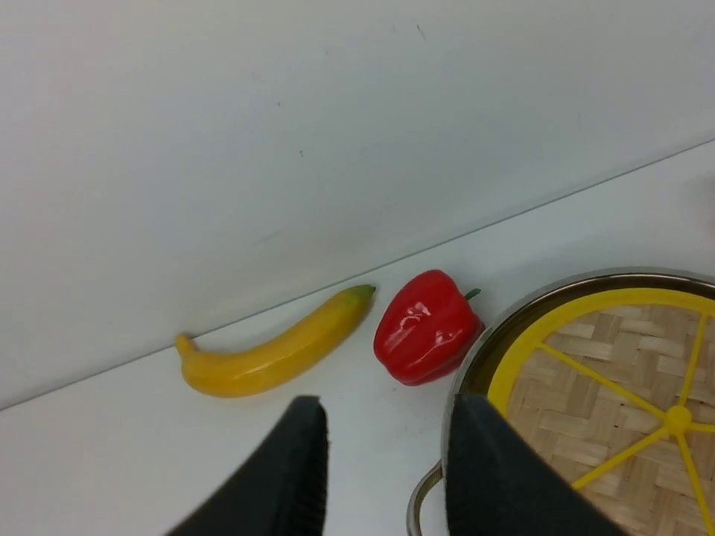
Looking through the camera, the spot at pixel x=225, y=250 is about 562 millimetres away.
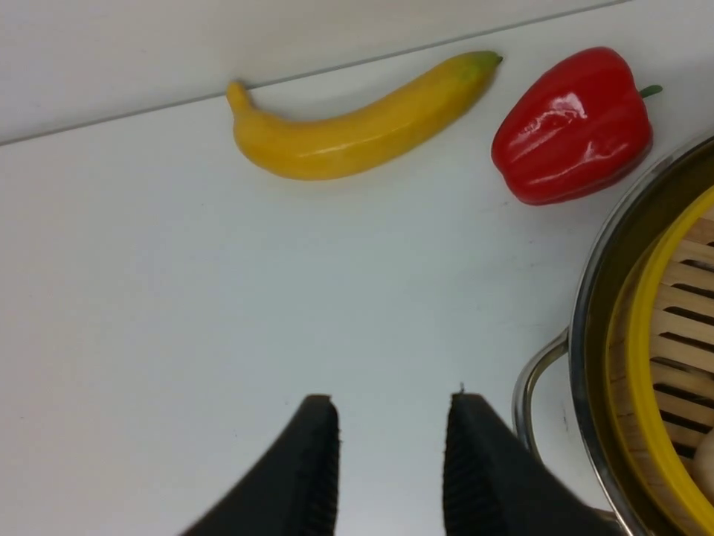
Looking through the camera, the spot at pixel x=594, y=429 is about 317 millimetres away.
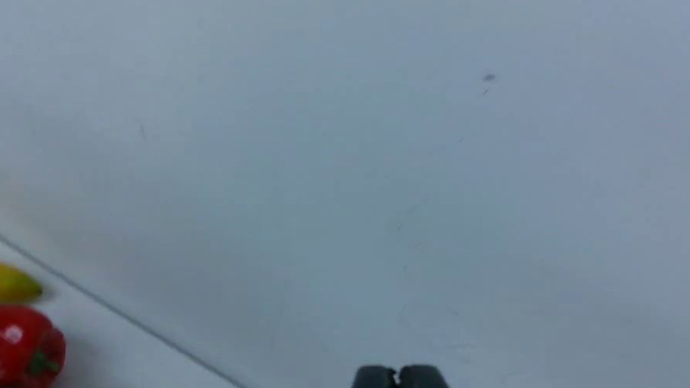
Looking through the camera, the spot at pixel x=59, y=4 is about 505 millimetres away.
